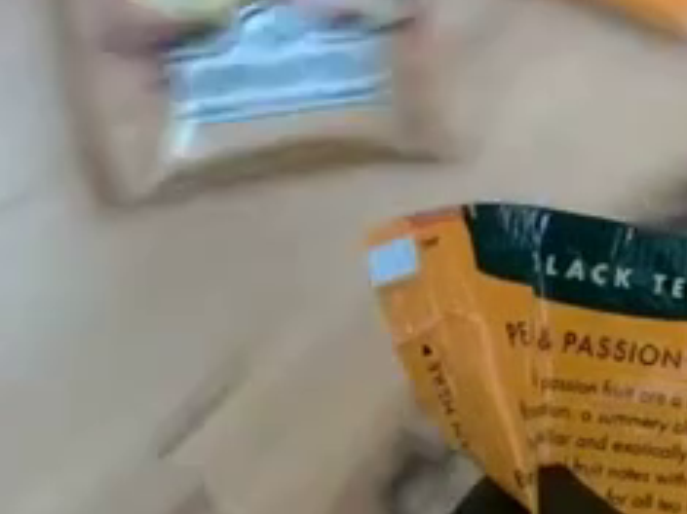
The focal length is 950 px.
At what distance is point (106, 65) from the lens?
15.4 cm

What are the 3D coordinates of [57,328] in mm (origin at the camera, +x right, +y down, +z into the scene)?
(-44, 12, 154)

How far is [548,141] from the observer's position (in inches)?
6.74

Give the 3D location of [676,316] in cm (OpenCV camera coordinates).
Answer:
(4.0, 0.7, 10.9)

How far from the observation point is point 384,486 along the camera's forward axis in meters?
0.164

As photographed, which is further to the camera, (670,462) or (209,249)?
(209,249)

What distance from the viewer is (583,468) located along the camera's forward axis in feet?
0.342

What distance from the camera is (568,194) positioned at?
17.2 cm

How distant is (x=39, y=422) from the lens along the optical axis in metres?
0.153

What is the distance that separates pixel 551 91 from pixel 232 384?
3.01 inches

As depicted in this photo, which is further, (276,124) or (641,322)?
(276,124)

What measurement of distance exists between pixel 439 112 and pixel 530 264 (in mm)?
64

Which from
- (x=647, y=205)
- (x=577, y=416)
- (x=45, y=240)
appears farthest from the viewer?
(x=647, y=205)

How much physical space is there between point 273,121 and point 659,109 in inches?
2.85

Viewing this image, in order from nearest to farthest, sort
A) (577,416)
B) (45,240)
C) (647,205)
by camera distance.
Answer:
(577,416), (45,240), (647,205)

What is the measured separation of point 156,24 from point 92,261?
38 mm

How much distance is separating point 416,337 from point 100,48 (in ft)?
0.252

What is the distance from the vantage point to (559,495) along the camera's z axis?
0.093 metres

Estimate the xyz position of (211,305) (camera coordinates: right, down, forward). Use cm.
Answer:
(-2.1, 0.8, 15.9)

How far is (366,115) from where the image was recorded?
6.45 inches

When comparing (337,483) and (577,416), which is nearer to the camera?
(577,416)

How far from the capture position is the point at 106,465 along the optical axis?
0.156m
